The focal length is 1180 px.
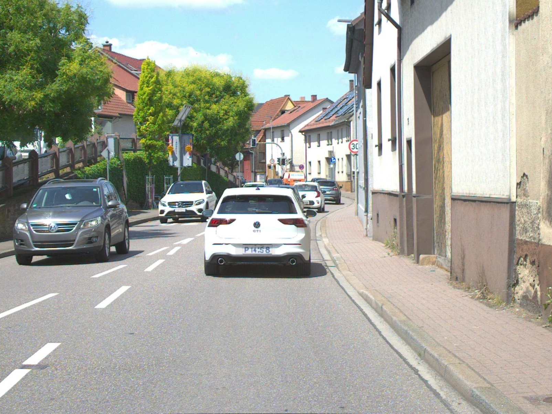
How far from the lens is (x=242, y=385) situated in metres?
8.92

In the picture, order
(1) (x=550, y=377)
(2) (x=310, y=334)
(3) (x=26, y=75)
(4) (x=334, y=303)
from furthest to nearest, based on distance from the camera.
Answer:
(3) (x=26, y=75), (4) (x=334, y=303), (2) (x=310, y=334), (1) (x=550, y=377)

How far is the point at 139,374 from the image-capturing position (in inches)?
367

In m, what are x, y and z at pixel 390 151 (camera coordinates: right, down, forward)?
(2.71, -1.31, 28.08)

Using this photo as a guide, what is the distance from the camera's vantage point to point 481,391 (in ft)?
26.8

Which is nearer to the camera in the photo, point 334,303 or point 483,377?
point 483,377

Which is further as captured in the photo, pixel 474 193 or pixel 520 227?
pixel 474 193

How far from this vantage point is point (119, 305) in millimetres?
14638

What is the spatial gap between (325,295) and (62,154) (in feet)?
82.3

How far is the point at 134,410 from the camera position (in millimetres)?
7955

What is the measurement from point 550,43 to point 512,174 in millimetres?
2052

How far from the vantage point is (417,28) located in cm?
2131

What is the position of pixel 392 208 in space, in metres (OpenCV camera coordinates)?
(2.67, 0.05, 27.05)

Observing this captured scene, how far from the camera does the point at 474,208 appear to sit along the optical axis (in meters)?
15.2

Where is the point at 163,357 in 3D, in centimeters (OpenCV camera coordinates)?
(-99, 131, 1034)

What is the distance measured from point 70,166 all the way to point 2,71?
9127mm

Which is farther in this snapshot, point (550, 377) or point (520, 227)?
point (520, 227)

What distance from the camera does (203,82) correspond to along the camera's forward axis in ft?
247

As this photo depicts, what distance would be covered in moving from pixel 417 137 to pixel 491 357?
12.6m

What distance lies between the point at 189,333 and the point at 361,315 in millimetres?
2460

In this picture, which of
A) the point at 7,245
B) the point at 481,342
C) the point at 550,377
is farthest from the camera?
the point at 7,245

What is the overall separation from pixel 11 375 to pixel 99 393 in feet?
3.06

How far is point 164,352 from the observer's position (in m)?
10.6
